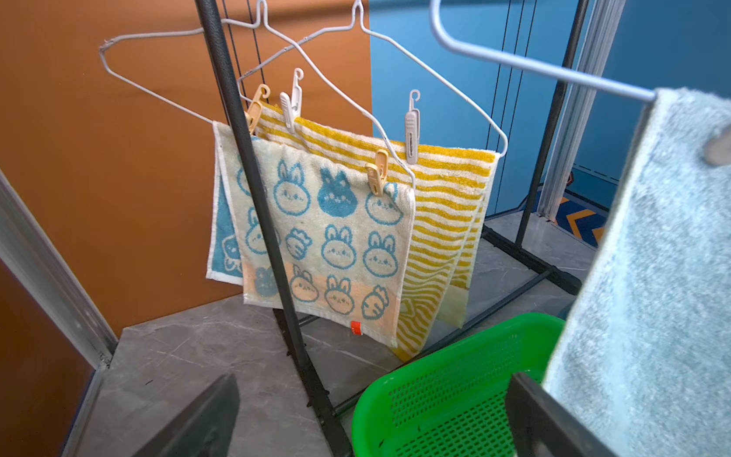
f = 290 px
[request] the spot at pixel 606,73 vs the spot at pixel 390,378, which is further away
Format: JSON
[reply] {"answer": "spot at pixel 606,73"}
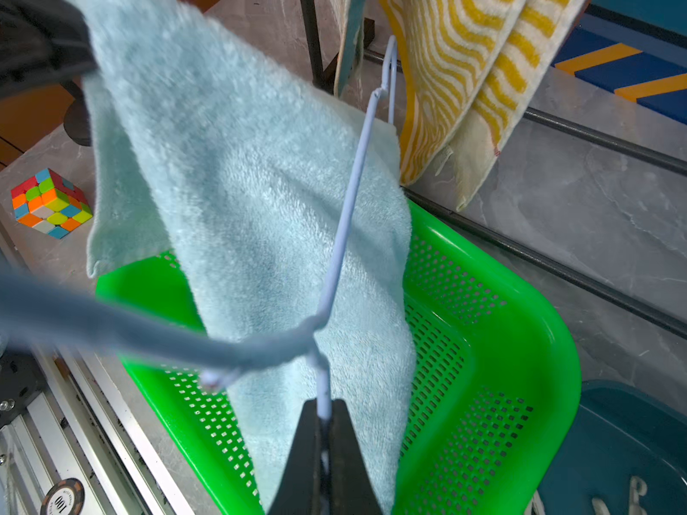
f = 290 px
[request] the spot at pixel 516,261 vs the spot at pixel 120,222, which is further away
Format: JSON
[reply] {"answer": "spot at pixel 516,261"}
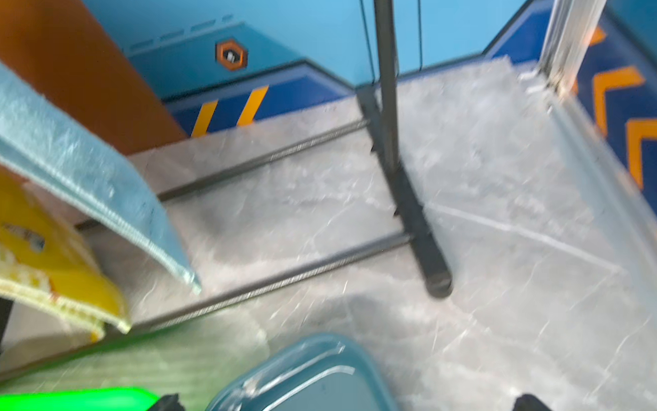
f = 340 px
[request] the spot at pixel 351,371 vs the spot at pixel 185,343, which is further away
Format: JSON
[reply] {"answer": "spot at pixel 185,343"}
